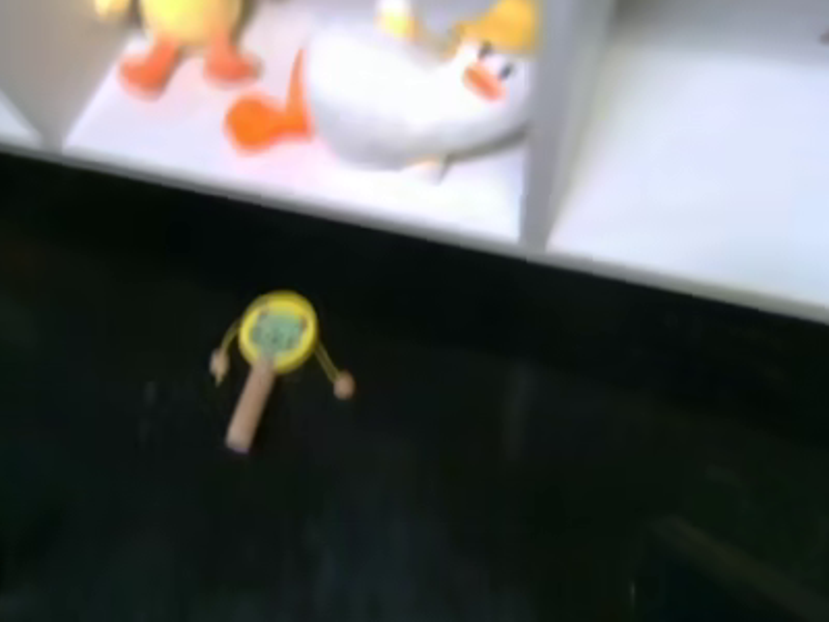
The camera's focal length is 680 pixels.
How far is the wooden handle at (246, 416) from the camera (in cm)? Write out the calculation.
Actual size ≈ 5.9 cm
Edge pixels: (234, 450), (268, 359)
Size in pixels = sqrt((268 - 234)^2 + (450 - 359)^2) = 97 px
Depth = focal length * actual size / size in pixels = 680 * 5.9 / 97 = 41.4 cm
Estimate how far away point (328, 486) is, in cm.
38.8
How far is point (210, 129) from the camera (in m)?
0.41
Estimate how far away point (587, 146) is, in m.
0.35
